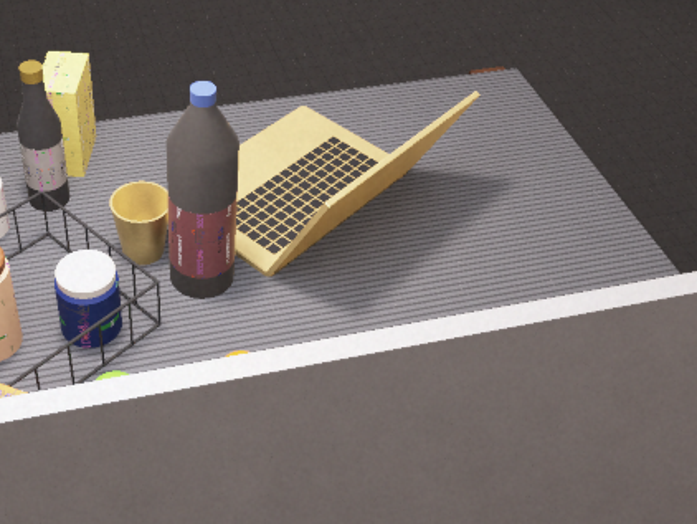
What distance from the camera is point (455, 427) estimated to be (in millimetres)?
816

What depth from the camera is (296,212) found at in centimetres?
138.0

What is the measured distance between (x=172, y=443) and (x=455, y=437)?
0.25 meters

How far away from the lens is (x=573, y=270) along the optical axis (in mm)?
1378

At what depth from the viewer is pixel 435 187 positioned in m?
1.47

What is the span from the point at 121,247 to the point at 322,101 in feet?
1.57

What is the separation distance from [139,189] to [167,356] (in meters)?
0.24

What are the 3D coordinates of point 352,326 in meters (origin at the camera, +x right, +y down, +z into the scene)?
(0.005, 0.084, 1.258)

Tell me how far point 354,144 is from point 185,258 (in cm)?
40.9

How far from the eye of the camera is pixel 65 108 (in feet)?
4.29

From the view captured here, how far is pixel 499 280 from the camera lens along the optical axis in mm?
1348

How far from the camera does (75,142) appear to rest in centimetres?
135.3

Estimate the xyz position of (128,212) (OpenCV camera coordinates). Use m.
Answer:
(-0.304, -0.068, 1.289)

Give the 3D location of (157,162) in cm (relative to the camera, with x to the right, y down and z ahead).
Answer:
(-29.4, -15.3, 144.3)

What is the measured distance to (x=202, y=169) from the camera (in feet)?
3.60

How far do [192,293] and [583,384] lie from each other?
58.7cm

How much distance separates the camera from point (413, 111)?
160.2cm
